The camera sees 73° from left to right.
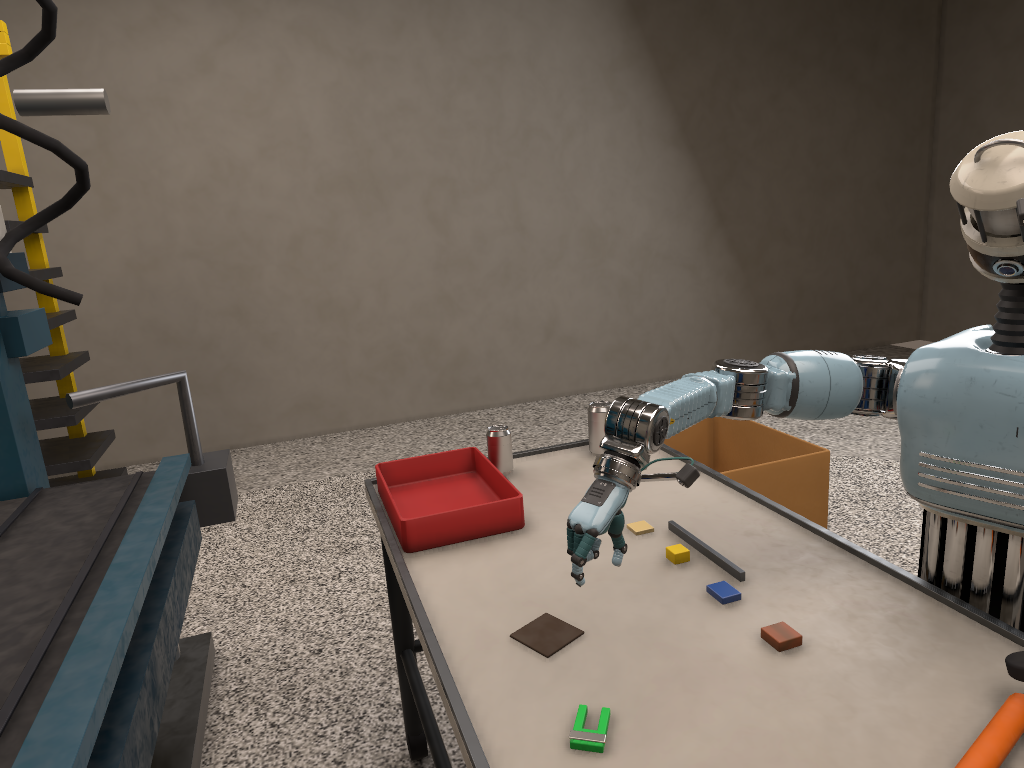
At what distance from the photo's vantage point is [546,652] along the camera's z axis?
1.102 meters

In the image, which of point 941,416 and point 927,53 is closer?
point 941,416

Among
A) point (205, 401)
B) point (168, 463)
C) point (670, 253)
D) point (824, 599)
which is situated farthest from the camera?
point (670, 253)

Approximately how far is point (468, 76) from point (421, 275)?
1.541 metres

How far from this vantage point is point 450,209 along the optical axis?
5392 millimetres

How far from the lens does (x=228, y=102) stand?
4.753 metres

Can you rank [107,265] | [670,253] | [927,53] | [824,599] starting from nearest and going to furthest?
[824,599] → [107,265] → [670,253] → [927,53]

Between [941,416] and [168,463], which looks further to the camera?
[168,463]

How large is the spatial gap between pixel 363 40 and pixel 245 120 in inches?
40.21

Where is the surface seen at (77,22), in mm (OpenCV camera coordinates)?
(-2766, -2301, 4391)

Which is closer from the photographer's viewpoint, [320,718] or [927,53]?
[320,718]

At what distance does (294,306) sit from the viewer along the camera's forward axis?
16.921 feet

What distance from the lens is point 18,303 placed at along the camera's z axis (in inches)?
180.58

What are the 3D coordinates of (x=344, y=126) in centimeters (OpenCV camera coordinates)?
(-122.0, -187.6, 502.4)

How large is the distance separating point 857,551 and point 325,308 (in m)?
4.514

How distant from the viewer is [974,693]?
0.952 meters

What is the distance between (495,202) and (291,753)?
14.069 feet

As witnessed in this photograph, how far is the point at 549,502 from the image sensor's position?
5.549ft

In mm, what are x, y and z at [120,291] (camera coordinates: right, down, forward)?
(-2706, -639, 4766)

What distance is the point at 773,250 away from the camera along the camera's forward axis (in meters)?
6.442

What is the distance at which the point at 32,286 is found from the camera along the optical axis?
1.946m

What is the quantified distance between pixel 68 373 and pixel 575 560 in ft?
10.627

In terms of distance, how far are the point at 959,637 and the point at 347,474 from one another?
3.865 metres
